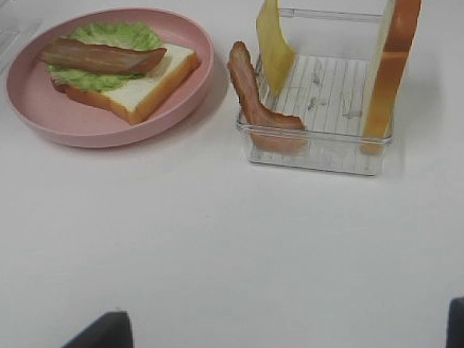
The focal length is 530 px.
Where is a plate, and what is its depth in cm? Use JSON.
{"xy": [75, 124], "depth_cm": 51.3}
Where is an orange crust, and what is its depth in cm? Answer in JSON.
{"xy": [89, 98], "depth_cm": 52.2}
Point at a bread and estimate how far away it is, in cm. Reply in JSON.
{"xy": [132, 101], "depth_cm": 50.4}
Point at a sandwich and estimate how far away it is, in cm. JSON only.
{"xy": [116, 68], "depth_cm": 52.7}
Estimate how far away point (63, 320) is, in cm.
38.7
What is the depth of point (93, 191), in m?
0.465
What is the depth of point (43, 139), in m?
0.509
